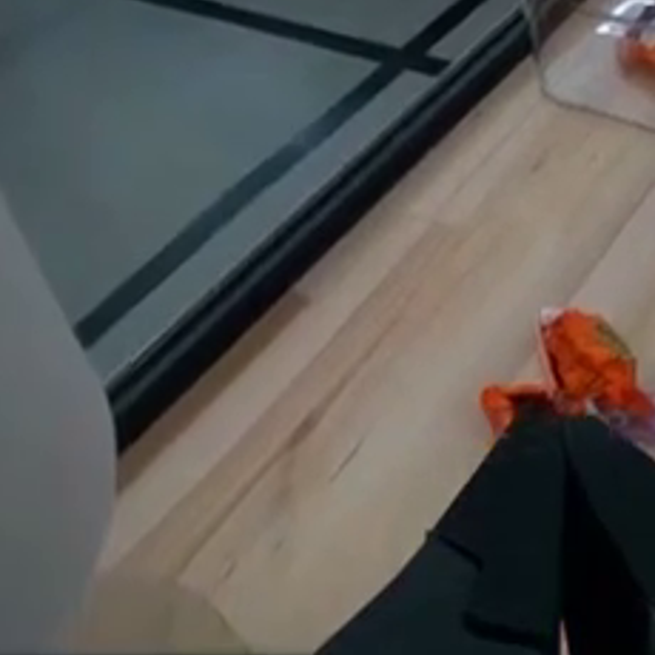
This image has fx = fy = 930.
<question>Would the orange wrapper seen at (593, 365) mostly fit inside a crop of the image's right half?</question>
<answer>yes</answer>
<question>Which side, right or left, should the arm veer to deliberately nudge the orange wrapper seen at (593, 365)?</question>
<answer>right</answer>
